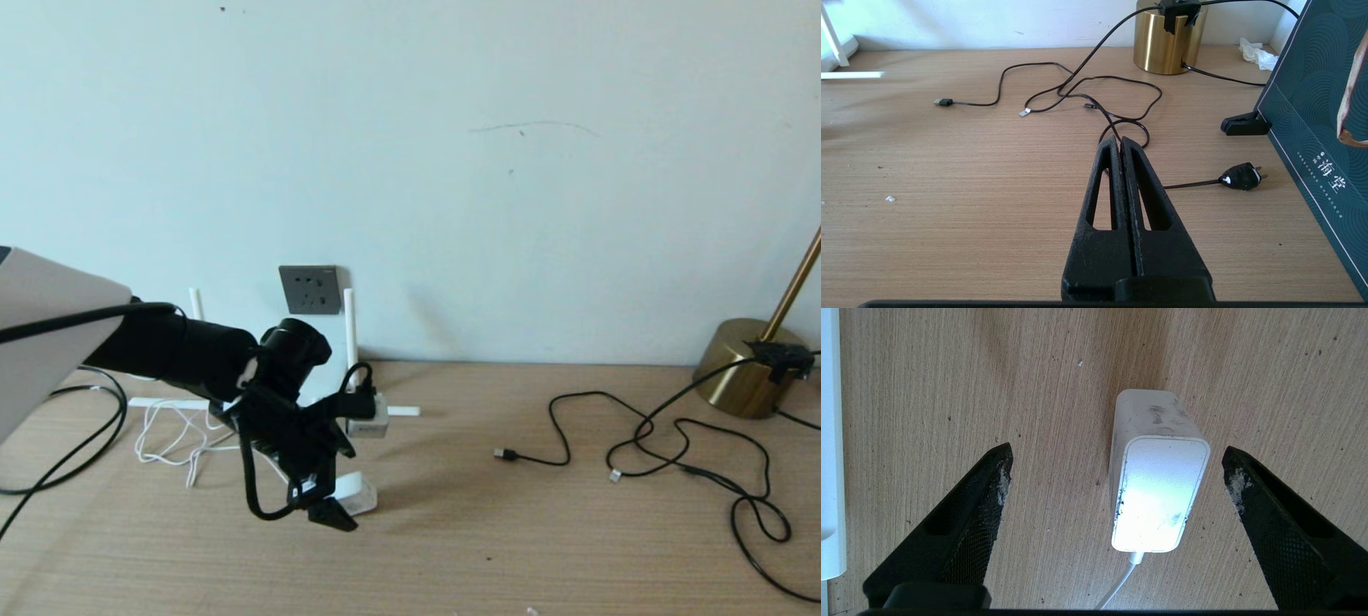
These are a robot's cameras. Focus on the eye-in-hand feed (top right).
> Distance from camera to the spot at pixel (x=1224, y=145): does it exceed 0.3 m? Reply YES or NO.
YES
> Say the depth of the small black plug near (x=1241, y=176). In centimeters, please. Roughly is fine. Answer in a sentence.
In this image, the depth of the small black plug near (x=1241, y=176) is roughly 34 cm.
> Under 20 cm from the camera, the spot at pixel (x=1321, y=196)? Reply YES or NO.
NO
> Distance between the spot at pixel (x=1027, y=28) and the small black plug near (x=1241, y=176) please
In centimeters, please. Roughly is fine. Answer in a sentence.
The Euclidean distance from the spot at pixel (x=1027, y=28) to the small black plug near (x=1241, y=176) measures 48 cm.
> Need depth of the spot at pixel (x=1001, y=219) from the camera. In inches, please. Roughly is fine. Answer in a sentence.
Measured from the camera, the spot at pixel (x=1001, y=219) is 12 in away.
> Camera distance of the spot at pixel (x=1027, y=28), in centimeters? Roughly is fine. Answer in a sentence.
Looking through the camera, the spot at pixel (x=1027, y=28) is about 56 cm away.
